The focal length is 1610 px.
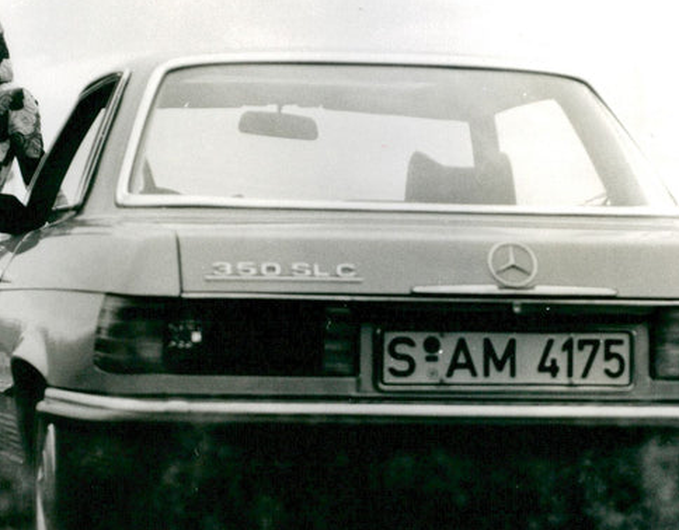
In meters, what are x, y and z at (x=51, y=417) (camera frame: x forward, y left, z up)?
(3.84, 0.69, -0.36)

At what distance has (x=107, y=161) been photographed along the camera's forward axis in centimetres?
440

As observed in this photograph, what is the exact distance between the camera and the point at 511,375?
147 inches

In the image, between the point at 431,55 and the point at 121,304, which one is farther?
the point at 431,55

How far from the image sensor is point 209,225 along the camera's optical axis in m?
3.91

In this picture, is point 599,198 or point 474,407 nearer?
point 474,407

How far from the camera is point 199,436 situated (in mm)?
3632

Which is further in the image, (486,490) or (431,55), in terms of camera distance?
(431,55)

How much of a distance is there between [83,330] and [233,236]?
42 cm

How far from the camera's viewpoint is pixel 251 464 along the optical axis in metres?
3.64

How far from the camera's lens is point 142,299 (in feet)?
12.1

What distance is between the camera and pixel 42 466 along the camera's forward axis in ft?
13.6

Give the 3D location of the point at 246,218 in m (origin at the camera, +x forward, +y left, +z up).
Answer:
(4.09, 0.24, 0.12)

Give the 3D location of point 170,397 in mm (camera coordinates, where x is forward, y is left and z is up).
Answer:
(3664, 384, -301)

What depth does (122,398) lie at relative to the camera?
3.68 metres

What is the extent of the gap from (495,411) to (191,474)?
0.71 metres

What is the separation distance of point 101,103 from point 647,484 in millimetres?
2181

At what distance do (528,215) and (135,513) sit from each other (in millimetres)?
1307

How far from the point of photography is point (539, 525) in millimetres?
3718

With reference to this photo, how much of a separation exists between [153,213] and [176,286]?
51 centimetres

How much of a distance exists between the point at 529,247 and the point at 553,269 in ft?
0.27
